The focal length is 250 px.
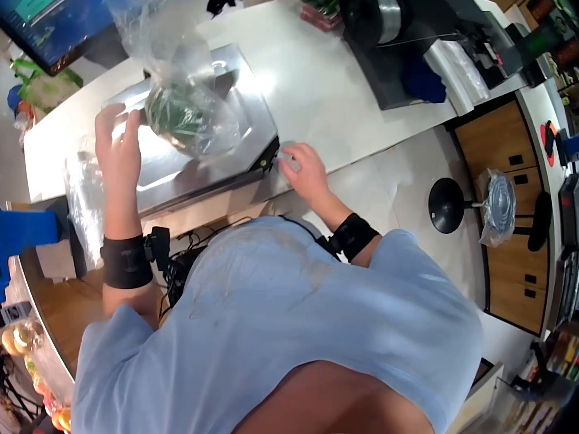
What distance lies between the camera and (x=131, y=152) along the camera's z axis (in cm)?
27.2

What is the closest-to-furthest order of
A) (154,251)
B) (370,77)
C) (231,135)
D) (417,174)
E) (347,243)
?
(154,251), (231,135), (347,243), (370,77), (417,174)

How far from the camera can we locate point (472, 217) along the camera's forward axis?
1.52m

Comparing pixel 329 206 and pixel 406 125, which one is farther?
pixel 406 125

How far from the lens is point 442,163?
4.977ft

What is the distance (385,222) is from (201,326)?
57.47 inches

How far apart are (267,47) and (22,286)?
1132mm

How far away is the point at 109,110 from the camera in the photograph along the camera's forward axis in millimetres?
265

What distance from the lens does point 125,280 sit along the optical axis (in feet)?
0.99

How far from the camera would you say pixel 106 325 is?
254 millimetres

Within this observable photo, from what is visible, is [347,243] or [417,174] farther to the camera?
[417,174]

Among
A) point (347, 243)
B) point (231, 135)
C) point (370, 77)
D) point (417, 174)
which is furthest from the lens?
point (417, 174)

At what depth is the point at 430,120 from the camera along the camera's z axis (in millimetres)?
676

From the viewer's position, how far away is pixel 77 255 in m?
0.54

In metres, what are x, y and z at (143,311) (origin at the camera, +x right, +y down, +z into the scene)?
(-0.224, 0.156, 0.333)

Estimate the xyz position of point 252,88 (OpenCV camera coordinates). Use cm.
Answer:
(-9.7, -37.7, 67.4)

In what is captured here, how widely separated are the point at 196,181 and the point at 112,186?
19.8cm

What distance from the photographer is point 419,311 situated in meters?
0.21

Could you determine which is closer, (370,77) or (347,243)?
(347,243)

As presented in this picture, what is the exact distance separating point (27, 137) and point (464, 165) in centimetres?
258.7

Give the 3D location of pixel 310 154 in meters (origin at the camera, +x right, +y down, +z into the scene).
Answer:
(0.044, -0.122, 0.490)

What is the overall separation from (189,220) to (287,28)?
66.8 cm

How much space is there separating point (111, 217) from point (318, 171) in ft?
1.23
